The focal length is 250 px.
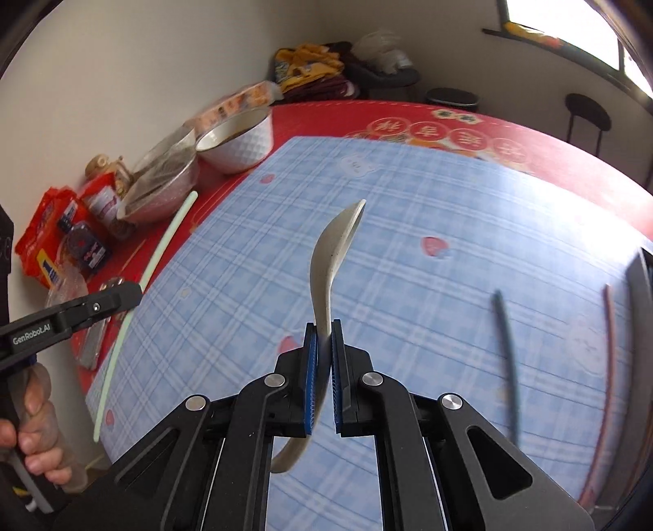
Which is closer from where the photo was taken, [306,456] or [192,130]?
[306,456]

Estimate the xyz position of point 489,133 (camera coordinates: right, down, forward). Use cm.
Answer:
(29.1, -23.9, 31.8)

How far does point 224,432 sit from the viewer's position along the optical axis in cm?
6.3

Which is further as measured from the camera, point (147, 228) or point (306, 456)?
point (147, 228)

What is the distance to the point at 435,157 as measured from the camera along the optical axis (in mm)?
302

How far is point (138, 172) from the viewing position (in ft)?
1.446

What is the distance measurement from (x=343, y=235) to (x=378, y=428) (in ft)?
0.271

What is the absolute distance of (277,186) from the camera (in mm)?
346

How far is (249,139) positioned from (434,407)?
412 millimetres

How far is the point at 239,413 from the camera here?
0.201ft

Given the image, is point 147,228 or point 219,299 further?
point 147,228

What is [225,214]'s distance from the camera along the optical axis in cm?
34.2

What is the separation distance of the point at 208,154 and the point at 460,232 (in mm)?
384

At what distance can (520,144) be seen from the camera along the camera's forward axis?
28.6cm

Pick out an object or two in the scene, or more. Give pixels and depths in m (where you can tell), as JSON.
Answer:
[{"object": "dark chopstick", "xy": [506, 339], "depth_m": 0.155}, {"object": "reddish-brown chopstick", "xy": [608, 367]}, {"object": "green chopstick", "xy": [158, 254], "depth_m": 0.171}, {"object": "beige spoon", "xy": [333, 249], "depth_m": 0.116}]

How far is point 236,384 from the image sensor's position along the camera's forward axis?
19.3 centimetres

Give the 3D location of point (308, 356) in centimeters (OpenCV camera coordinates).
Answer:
(-0.5, 3.2, 9.1)

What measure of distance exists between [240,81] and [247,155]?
0.583m
